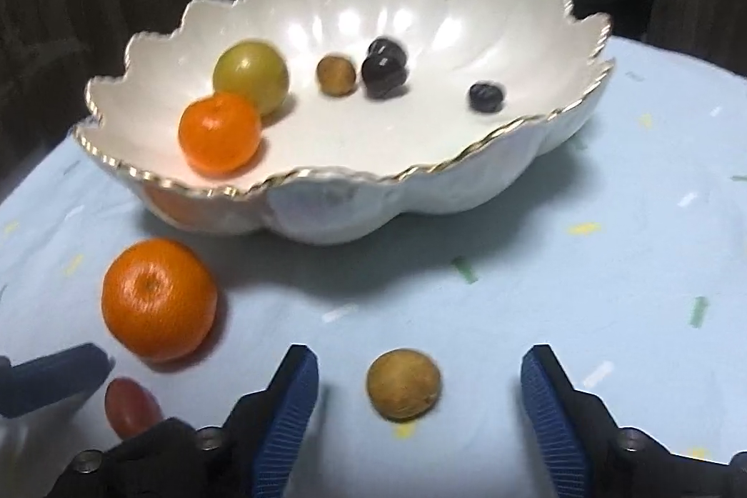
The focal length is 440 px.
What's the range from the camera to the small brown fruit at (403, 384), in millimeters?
The depth is 122 mm.

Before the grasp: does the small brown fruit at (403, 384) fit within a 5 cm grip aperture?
yes

